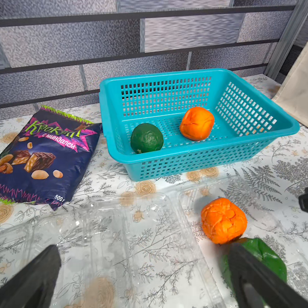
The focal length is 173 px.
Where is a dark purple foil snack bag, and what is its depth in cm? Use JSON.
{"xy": [41, 160], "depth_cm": 31.1}
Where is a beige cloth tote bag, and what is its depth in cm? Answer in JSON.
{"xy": [302, 87], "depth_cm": 48.2}
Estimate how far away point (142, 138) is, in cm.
33.8
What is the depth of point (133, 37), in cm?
48.8
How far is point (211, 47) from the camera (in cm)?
58.8
